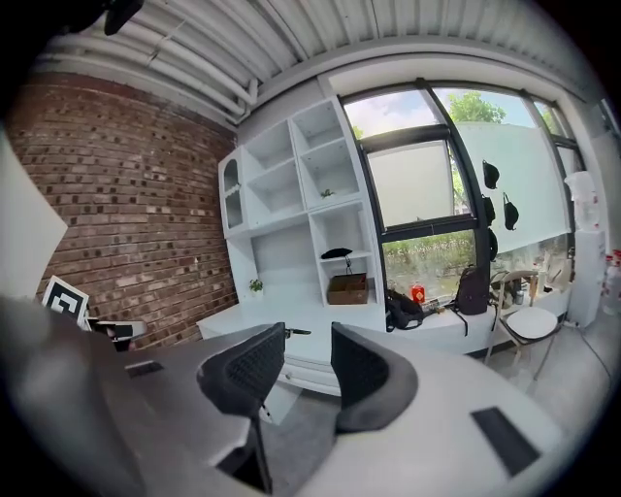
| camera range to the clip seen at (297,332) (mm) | 520 |
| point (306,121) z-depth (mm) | 746 |
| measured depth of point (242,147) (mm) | 865 |
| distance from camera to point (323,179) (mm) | 910 |
